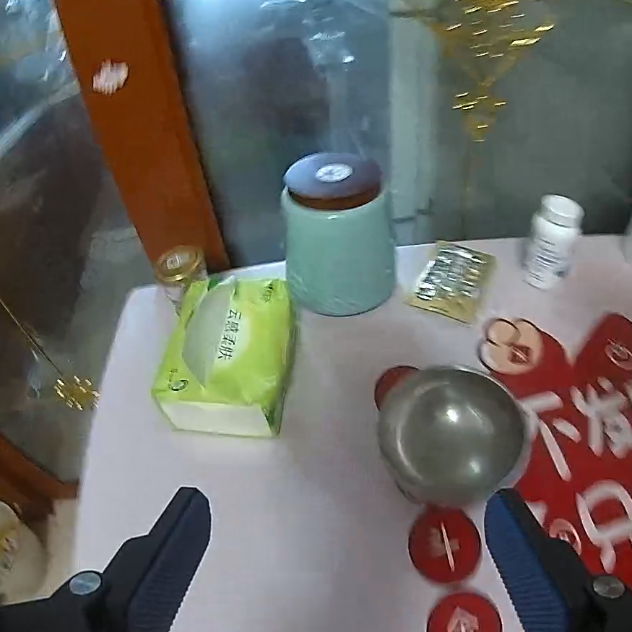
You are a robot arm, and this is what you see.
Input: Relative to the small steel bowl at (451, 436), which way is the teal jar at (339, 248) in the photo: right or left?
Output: left
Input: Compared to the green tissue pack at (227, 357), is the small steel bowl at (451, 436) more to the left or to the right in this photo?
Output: right
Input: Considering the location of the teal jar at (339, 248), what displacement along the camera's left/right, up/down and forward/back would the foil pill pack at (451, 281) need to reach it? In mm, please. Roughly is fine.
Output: 123 to the left, 8 up, 89 back
